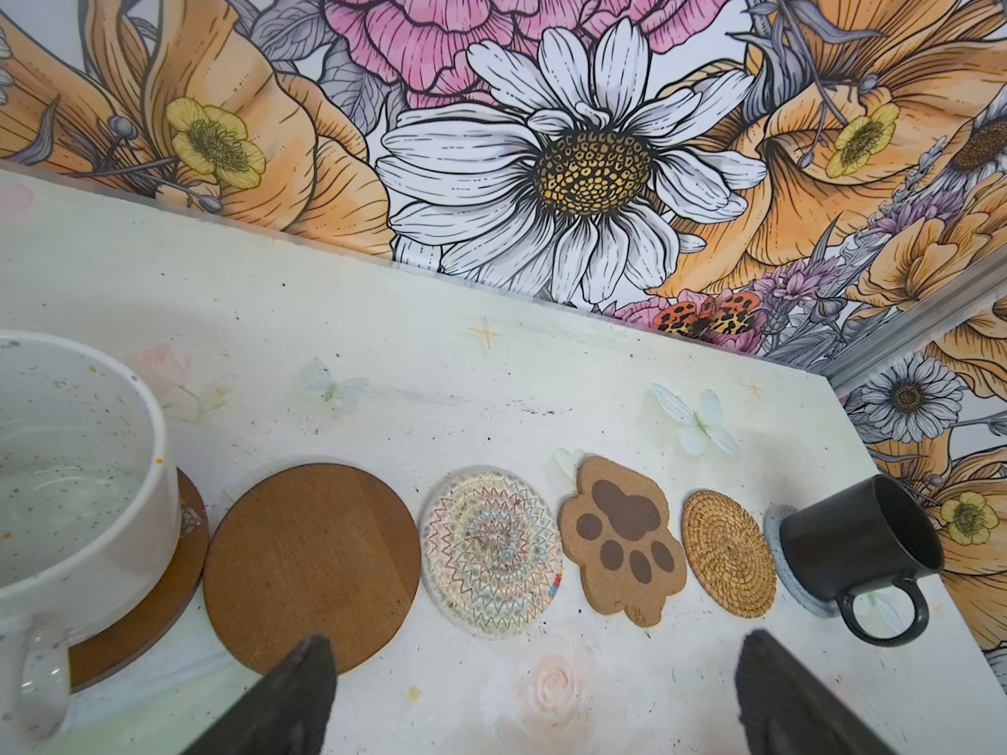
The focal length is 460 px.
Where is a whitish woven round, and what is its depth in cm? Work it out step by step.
Location: (489, 526)
Endpoints: (423, 557), (560, 549)
Span in pixels = sqrt((560 - 423)^2 + (557 - 549)^2) = 137 px
True span ≈ 9.8 cm
Depth = focal length * true span / span in pixels = 460 * 9.8 / 137 = 32.9 cm
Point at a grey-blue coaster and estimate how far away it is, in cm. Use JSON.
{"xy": [778, 512], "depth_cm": 48.5}
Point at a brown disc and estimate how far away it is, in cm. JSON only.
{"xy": [315, 558], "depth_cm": 25.5}
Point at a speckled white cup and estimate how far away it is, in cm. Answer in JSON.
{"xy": [34, 469], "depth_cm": 21.4}
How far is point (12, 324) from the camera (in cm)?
25.6
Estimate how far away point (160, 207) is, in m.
0.366
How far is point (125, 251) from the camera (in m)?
0.307
